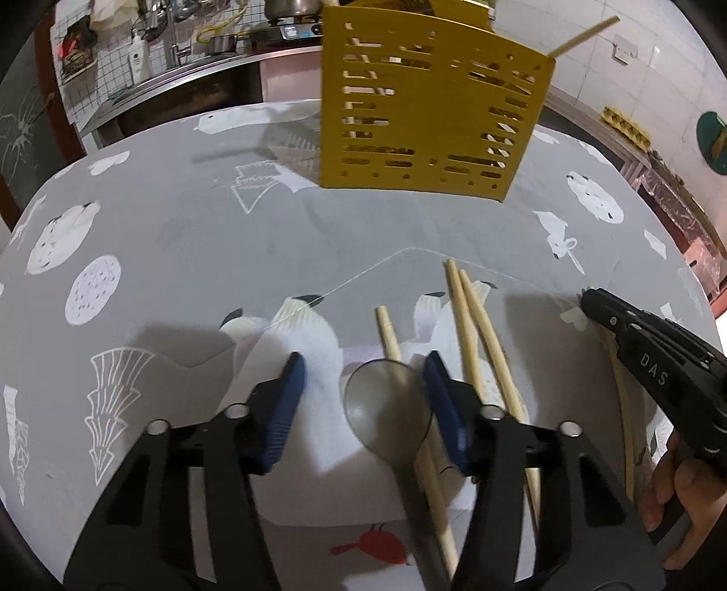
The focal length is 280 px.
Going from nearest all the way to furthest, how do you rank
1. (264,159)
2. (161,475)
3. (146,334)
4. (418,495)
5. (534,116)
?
(161,475)
(418,495)
(146,334)
(534,116)
(264,159)

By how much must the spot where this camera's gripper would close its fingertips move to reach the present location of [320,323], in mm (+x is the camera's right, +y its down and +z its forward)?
(-20, -19, 3)

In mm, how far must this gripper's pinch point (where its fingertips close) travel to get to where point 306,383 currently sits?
29

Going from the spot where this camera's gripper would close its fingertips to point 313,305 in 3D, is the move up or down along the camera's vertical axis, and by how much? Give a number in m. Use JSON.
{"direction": "up", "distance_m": 0.027}

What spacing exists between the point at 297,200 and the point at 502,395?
0.17 metres

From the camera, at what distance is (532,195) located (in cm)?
21.4

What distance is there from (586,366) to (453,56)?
200 mm

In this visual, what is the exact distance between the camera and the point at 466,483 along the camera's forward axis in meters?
0.09

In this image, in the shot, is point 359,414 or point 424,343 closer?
point 359,414

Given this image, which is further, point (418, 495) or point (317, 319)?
point (317, 319)

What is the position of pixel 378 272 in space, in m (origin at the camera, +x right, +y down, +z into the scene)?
(0.008, -0.009, 0.152)

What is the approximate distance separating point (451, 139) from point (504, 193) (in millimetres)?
71

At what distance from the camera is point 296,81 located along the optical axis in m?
0.80

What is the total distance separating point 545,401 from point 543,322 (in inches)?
1.91

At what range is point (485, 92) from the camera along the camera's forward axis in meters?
0.13

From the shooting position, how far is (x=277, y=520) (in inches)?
3.13

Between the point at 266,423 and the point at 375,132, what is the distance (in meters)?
0.17

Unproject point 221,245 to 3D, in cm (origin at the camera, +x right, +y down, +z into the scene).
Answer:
(-8.6, -2.7, 15.4)

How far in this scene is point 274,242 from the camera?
158 mm

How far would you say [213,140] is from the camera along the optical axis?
0.740 ft

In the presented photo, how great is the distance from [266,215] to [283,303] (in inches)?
2.68

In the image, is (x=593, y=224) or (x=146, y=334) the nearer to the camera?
(x=146, y=334)

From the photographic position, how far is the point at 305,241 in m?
0.16

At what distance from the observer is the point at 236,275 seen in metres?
0.14

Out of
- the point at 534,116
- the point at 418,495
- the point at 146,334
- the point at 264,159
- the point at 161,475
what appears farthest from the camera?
the point at 264,159

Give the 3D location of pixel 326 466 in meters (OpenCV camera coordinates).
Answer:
(-0.015, 0.070, 0.096)

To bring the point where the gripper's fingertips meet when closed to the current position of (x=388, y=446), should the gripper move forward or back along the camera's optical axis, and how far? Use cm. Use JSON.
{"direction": "back", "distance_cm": 3.1}
